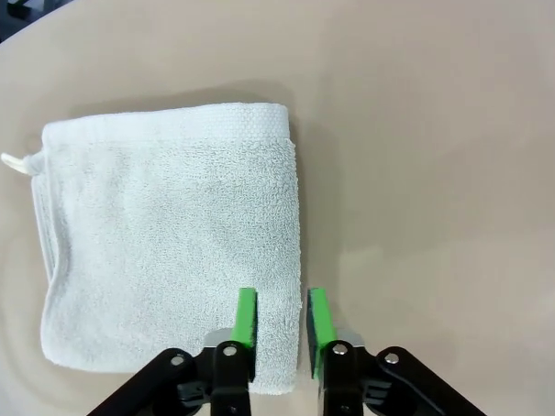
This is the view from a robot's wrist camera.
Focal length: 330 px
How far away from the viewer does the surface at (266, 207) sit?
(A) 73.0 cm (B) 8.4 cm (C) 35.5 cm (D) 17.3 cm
D
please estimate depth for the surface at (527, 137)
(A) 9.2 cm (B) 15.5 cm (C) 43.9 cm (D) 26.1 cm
B
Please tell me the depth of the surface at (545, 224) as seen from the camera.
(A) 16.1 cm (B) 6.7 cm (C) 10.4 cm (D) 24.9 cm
A
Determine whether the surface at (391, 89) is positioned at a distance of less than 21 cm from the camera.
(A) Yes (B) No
A
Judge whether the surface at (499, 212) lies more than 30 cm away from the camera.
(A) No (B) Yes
A
